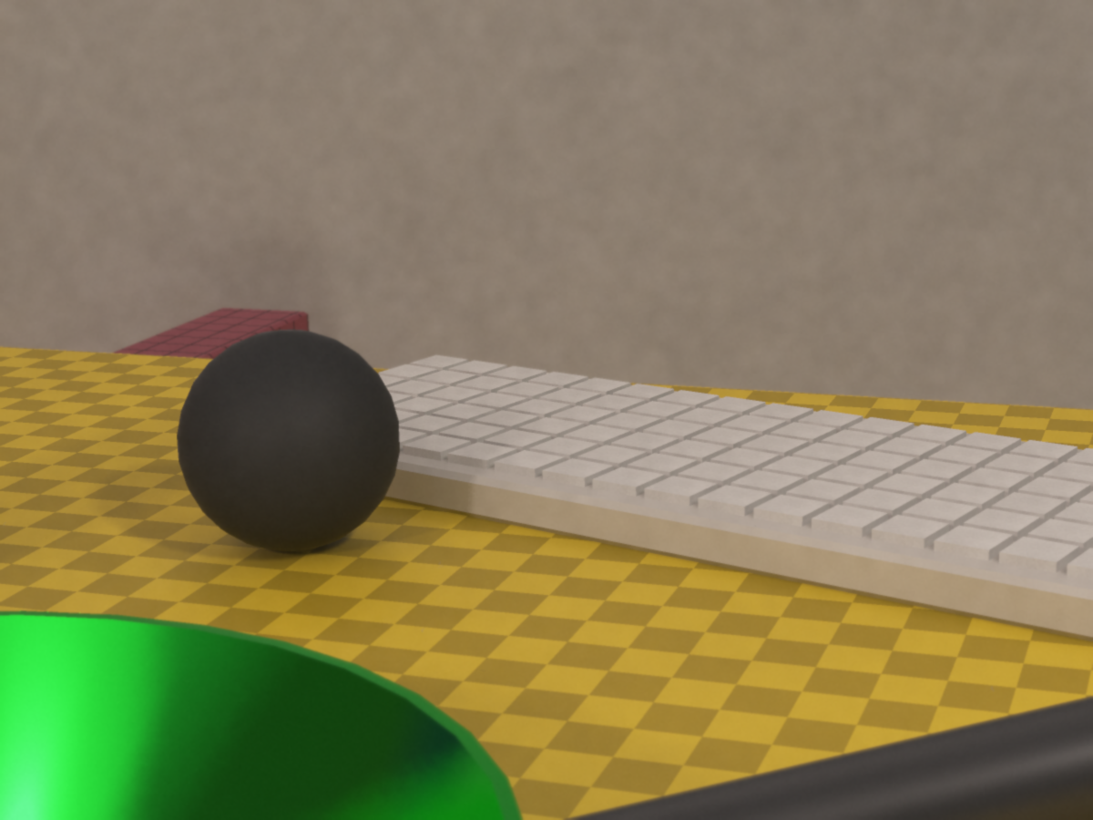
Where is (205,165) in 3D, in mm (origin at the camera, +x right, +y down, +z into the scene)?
(-457, -328, 2659)

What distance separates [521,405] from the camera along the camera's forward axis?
2.298ft

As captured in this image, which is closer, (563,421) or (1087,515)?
(1087,515)

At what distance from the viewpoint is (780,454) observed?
2.082 ft

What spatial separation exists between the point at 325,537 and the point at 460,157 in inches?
83.33

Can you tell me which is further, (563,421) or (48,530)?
(563,421)

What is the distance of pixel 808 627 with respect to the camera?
1.735 ft

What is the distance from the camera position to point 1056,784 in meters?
0.31

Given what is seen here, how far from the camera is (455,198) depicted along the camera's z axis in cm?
268.1

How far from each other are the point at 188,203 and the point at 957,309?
106.1 cm

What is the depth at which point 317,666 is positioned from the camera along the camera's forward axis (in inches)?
15.39

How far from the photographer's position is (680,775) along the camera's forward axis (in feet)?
1.45

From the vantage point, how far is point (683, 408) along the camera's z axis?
27.21 inches

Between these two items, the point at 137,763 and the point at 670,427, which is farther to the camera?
the point at 670,427

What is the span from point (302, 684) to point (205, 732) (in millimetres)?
25

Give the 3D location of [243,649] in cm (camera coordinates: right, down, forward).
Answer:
(-6.1, 4.9, 40.3)

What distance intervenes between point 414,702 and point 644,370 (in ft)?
7.83

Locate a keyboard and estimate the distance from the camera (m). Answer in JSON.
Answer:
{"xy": [758, 487], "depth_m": 0.597}
